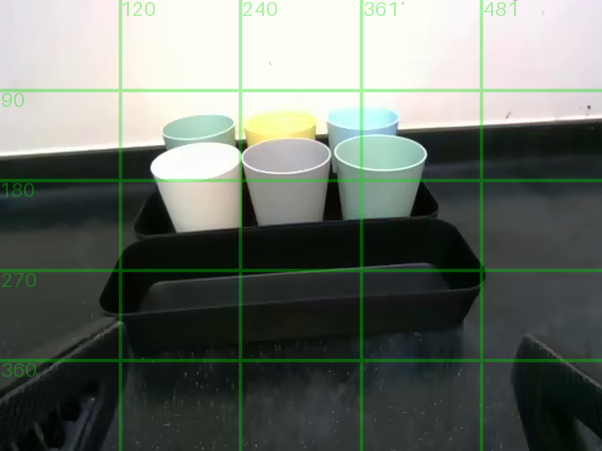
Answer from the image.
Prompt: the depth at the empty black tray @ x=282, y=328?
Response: About 0.278 m

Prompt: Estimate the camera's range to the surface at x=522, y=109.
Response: About 0.491 m

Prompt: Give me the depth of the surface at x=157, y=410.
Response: About 0.244 m

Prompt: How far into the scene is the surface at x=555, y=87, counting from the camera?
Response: About 0.476 m

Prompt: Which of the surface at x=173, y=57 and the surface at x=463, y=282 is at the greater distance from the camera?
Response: The surface at x=173, y=57

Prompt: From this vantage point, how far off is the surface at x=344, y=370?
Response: About 0.264 m

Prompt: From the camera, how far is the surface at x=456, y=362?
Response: About 0.265 m

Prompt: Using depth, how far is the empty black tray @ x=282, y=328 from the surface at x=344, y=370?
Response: About 0.049 m

